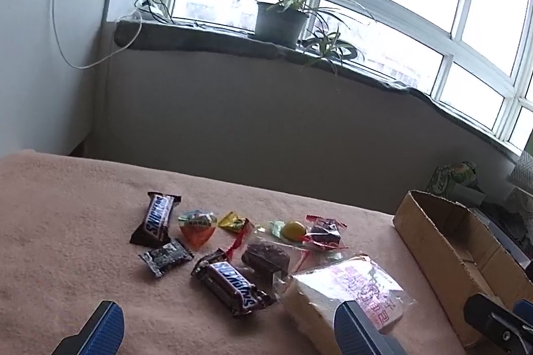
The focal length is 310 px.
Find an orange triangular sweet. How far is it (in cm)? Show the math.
Location: (198, 230)
Edge pixels: (180, 234), (217, 226)
Apparent size = √((217 - 180)² + (234 - 226)²) = 38 px
True size ≈ 4.0 cm
Depth = focal length · true size / apparent size = 310 · 4.0 / 38 = 32.6 cm
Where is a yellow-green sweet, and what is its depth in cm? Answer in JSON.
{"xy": [293, 230], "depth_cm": 36.5}
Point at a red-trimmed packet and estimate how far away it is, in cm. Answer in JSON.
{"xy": [325, 233], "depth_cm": 34.7}
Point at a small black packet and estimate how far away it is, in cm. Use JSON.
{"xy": [167, 257], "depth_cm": 28.9}
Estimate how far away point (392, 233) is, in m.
0.438
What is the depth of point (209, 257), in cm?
29.9
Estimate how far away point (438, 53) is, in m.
1.348
